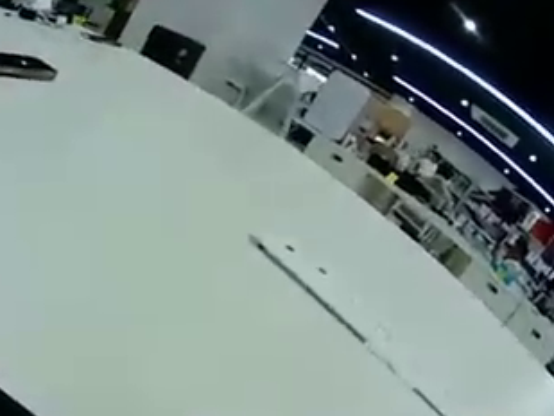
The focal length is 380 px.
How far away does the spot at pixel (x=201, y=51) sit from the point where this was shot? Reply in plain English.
That's 8 ft.
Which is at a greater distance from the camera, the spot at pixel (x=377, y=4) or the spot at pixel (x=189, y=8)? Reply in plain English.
It would be the spot at pixel (x=377, y=4).
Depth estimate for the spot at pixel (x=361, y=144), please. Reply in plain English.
Somewhere near 8 ft.
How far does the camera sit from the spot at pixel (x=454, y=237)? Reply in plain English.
It's 7 ft away.
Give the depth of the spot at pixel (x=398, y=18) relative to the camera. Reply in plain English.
About 14 ft.
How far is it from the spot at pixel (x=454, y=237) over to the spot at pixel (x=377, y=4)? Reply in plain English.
The distance is about 12 ft.
